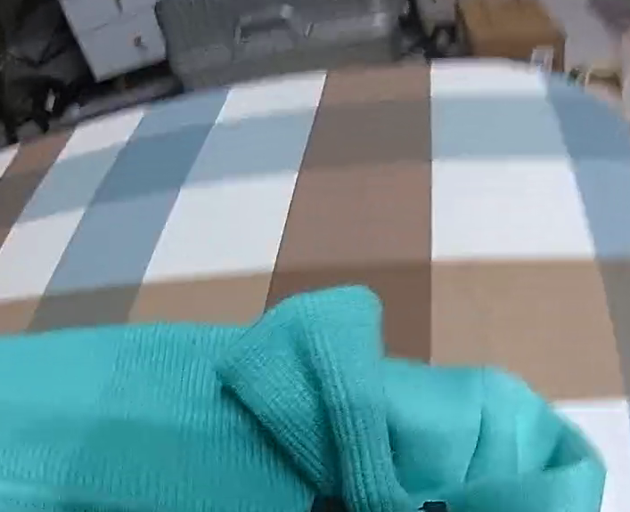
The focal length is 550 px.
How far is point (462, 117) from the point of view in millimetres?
243

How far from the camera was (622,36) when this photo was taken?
3.513 feet

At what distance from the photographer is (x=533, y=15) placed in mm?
867

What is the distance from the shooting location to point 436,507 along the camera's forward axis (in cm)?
10.0

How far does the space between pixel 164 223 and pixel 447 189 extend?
0.121m

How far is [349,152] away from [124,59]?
1254 millimetres

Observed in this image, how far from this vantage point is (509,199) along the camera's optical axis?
20.0 centimetres

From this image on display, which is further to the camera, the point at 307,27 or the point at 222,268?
the point at 307,27

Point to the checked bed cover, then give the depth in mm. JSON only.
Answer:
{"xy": [365, 186], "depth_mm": 220}

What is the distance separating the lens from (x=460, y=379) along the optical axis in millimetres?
126

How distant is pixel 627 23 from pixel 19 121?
1.708m

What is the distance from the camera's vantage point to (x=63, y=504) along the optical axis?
13.6 cm

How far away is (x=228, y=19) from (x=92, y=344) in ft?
3.061

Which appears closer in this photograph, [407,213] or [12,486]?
[12,486]

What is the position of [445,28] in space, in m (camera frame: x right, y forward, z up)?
(0.250, 1.039, 0.478)

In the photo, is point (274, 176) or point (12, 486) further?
point (274, 176)

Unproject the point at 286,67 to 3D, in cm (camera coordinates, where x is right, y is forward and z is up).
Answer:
(-6.1, 102.0, 36.8)

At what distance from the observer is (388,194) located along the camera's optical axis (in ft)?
0.702
